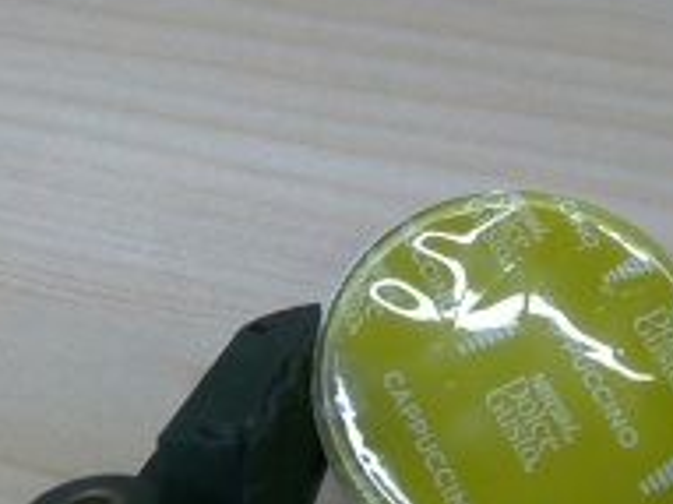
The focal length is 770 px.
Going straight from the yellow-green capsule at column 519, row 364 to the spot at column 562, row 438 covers 9mm.
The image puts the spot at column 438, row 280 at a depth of 84mm.
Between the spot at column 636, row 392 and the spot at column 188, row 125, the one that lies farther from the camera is the spot at column 188, row 125.
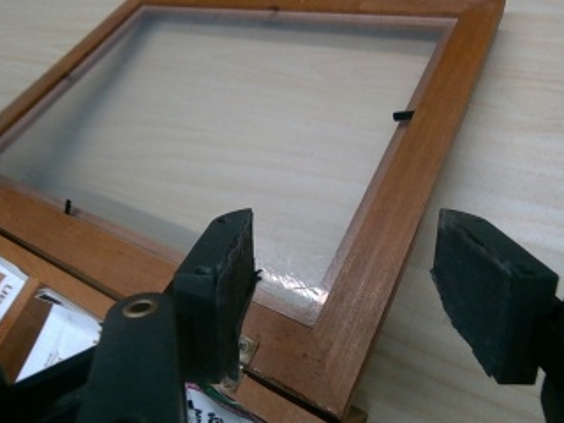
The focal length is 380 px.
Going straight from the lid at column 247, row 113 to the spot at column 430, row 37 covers 107mm.
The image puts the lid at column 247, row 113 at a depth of 224mm.
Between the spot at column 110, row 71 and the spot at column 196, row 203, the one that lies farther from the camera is the spot at column 110, row 71.
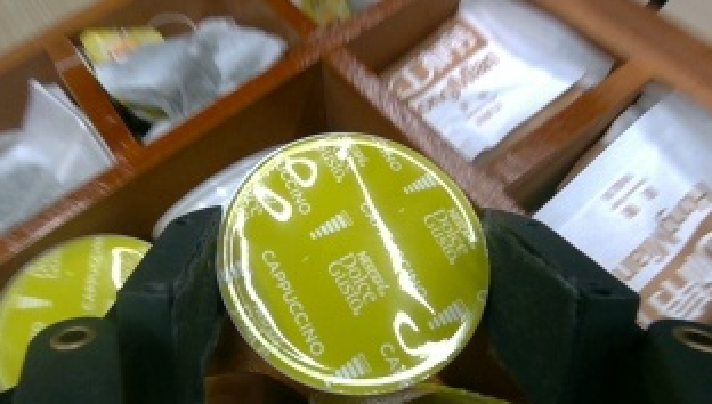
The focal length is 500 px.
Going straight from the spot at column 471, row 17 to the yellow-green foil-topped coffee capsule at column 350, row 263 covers 117mm.
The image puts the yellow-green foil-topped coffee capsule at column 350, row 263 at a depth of 84mm.
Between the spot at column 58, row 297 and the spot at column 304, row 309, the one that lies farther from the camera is the spot at column 58, row 297.
